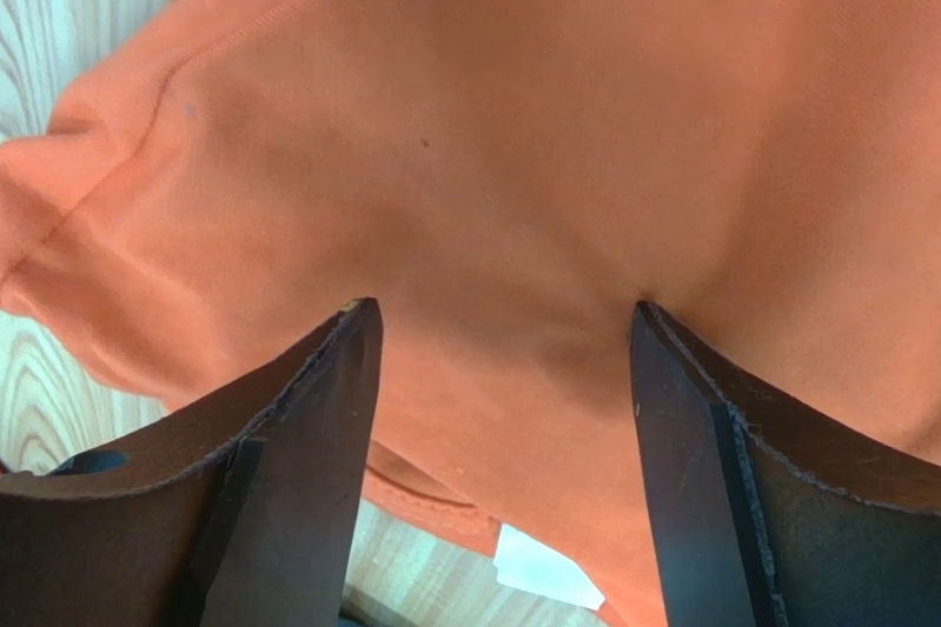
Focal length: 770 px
* **forward gap from the fingertips along the tool axis to the orange cloth at column 737, row 64:** 14 mm.
* **the orange cloth at column 737, row 64 lateral offset from the jaws:** 36 mm to the right.
